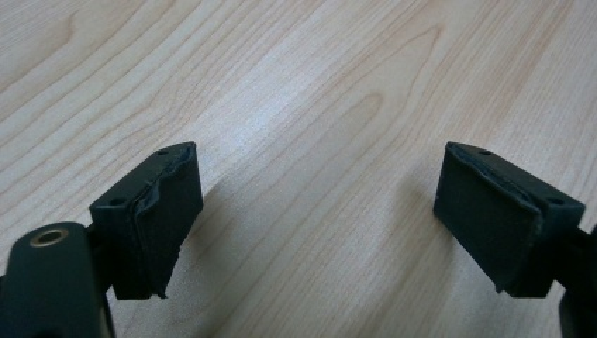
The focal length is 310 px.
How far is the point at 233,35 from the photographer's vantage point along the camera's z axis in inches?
5.21

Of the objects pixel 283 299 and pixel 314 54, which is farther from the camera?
pixel 314 54

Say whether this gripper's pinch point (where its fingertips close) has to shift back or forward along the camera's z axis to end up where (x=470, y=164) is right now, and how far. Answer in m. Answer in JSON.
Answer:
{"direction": "back", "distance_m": 0.033}

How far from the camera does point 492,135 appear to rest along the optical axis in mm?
114

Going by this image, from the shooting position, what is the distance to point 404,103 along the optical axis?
0.119 m

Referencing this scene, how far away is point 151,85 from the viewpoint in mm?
121

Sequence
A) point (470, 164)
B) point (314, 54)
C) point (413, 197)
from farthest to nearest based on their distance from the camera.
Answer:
point (314, 54) → point (413, 197) → point (470, 164)

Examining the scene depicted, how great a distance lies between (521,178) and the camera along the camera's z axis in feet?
0.228

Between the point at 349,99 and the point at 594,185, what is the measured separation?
9.0 cm

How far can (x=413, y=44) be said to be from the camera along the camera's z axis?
13.2 centimetres

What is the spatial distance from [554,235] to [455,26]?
0.363ft

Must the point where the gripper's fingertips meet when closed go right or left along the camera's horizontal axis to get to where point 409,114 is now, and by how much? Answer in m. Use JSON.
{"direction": "right", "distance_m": 0.033}

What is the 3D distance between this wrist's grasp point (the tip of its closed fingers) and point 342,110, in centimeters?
2.6

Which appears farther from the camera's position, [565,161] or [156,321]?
[565,161]

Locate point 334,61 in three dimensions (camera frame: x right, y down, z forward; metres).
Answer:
(0.015, -0.045, 0.128)

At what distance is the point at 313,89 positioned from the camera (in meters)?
0.121

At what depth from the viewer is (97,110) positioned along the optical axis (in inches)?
4.58

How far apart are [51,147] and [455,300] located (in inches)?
5.72

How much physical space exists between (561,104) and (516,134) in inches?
1.01

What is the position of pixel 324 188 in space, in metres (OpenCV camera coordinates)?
(0.009, 0.006, 0.105)

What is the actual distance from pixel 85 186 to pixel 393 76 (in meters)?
0.122

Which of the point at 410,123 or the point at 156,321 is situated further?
the point at 410,123

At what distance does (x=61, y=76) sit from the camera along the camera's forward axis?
0.402 ft

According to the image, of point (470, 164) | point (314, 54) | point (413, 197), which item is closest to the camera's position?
point (470, 164)

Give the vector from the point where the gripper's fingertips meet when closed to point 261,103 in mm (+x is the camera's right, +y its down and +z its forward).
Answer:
(-24, -27, 7)

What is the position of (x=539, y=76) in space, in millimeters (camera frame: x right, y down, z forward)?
(100, -38, 126)
